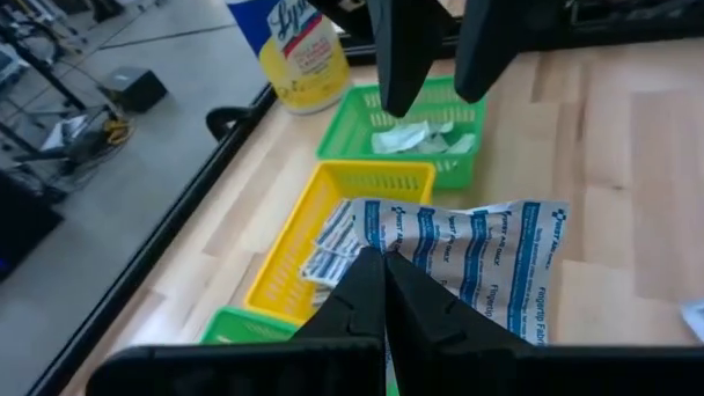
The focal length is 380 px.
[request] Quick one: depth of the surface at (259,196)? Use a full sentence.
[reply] From the viewpoint of this photo, the surface at (259,196) is 0.44 m away.
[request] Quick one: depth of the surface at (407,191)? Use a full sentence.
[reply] From the viewpoint of this photo, the surface at (407,191) is 0.33 m away.
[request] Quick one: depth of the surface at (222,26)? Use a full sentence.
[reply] From the viewpoint of this photo, the surface at (222,26) is 3.73 m away.
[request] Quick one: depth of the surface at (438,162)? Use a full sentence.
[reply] From the viewpoint of this photo, the surface at (438,162) is 0.33 m away.
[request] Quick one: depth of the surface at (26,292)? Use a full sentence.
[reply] From the viewpoint of this photo, the surface at (26,292) is 1.99 m away.
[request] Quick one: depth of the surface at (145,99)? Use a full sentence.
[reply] From the viewpoint of this photo, the surface at (145,99) is 3.00 m away.
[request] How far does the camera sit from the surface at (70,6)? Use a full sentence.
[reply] From where the picture was taken, the surface at (70,6) is about 4.30 m away.
